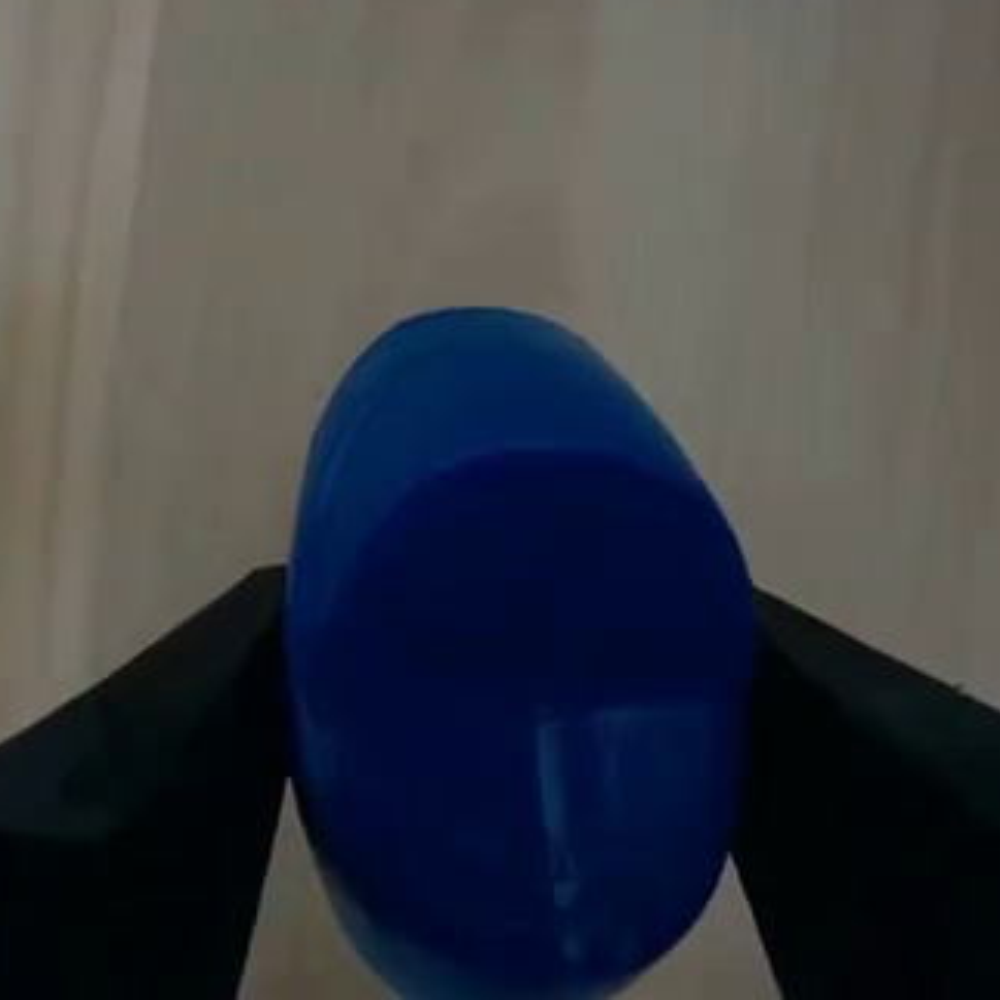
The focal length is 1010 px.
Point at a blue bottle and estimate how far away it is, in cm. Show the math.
Location: (518, 577)
Endpoints: (289, 653), (750, 653)
Apparent span = 750 - 289 = 461 px
Actual span ~ 3.9 cm
Depth = focal length * actual span / apparent span = 1010 * 3.9 / 461 = 8.5 cm
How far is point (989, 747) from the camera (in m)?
0.068
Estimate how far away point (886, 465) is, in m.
0.168
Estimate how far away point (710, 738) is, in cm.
8.3
